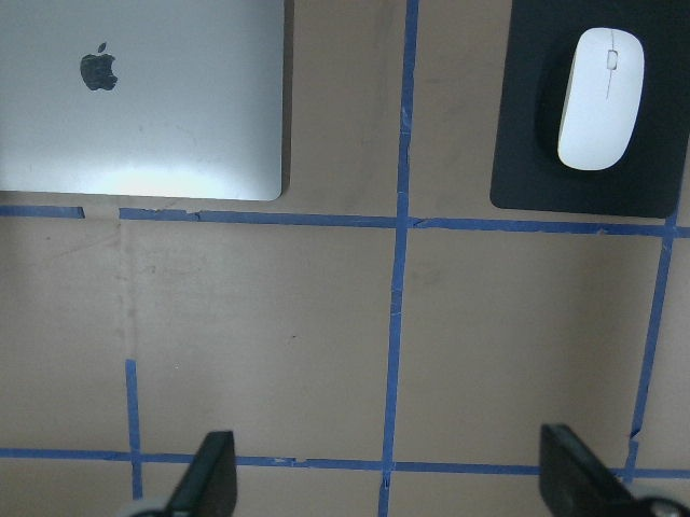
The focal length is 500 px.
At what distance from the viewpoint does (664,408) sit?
47.5 cm

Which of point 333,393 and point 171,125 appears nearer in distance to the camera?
point 171,125

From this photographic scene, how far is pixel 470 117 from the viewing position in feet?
1.387

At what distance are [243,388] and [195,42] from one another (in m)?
0.308

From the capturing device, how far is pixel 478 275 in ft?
1.475

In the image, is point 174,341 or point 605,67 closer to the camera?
point 605,67

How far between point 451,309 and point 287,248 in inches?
6.27

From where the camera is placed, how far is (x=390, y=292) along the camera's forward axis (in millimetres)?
453

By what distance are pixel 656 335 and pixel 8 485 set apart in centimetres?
64.5

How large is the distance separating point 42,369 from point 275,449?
0.763 feet

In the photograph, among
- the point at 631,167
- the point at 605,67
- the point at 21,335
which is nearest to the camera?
the point at 605,67

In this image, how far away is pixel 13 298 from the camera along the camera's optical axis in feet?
1.492

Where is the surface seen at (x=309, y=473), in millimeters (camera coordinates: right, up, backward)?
(-41, -215, -489)

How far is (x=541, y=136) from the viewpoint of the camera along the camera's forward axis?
16.76 inches

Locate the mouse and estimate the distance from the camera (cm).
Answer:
(602, 99), 39.8 cm

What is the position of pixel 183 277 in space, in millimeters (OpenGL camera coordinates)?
(-152, -20, -450)

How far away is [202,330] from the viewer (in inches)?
18.12

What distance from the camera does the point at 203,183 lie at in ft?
1.409
